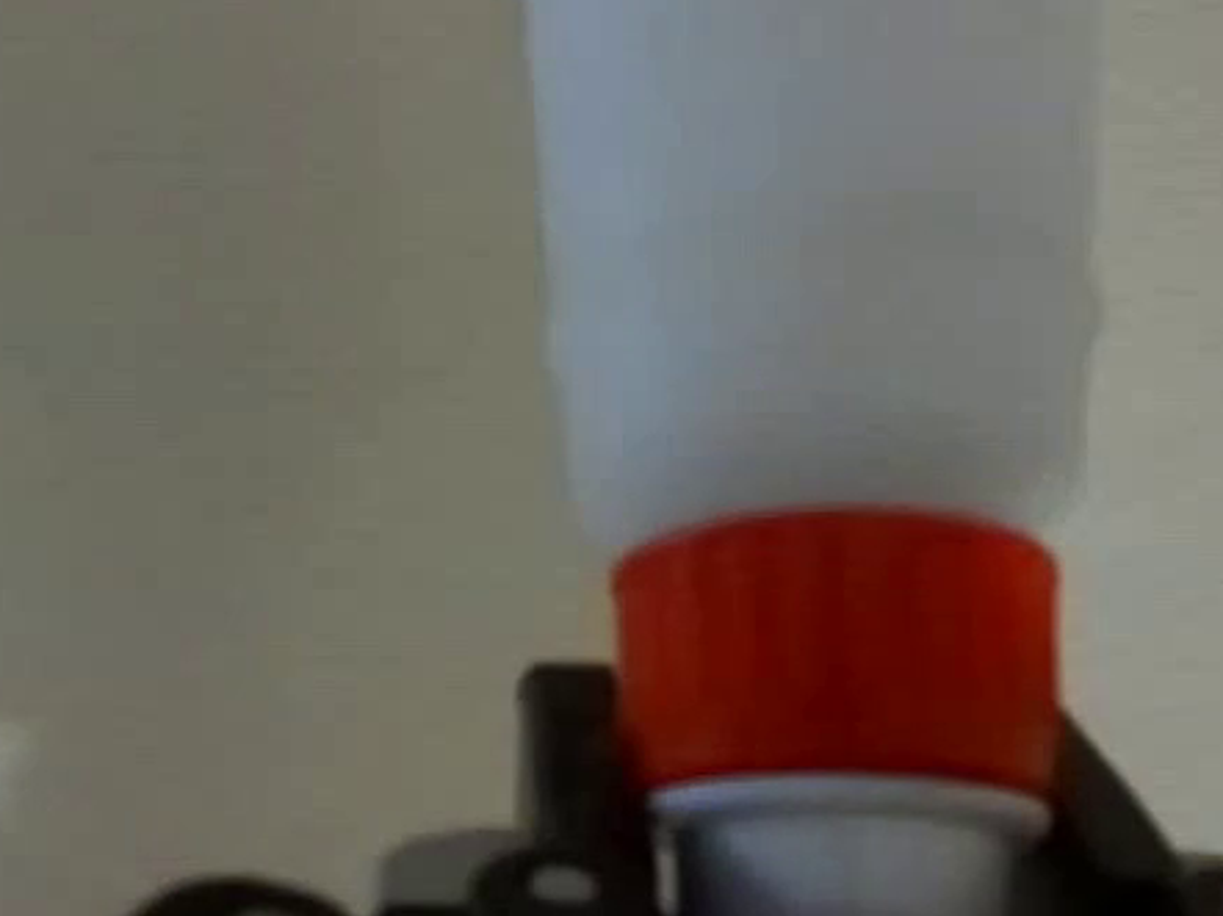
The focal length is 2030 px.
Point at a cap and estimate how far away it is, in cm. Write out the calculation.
Location: (834, 632)
Edges: (620, 646), (1054, 652)
Size in the image = √((1054 - 620)² + (652 - 646)²) = 434 px
Actual size ≈ 3.2 cm
Distance = focal length × actual size / size in the image = 2030 × 3.2 / 434 = 15.0 cm
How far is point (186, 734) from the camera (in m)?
0.369
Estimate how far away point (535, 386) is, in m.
0.436
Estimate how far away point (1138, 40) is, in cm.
63.9
